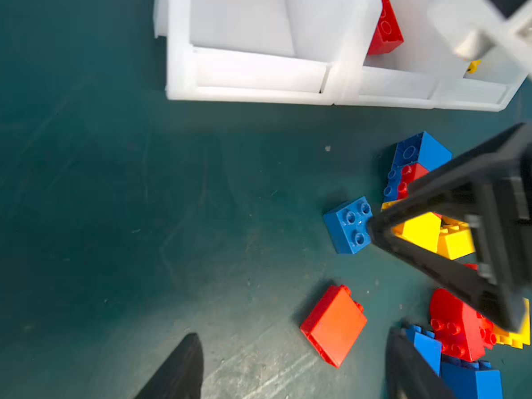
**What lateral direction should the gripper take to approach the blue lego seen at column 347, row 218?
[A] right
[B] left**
A

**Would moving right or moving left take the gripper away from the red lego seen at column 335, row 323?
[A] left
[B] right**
A

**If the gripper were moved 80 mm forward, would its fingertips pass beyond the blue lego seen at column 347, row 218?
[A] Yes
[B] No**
B

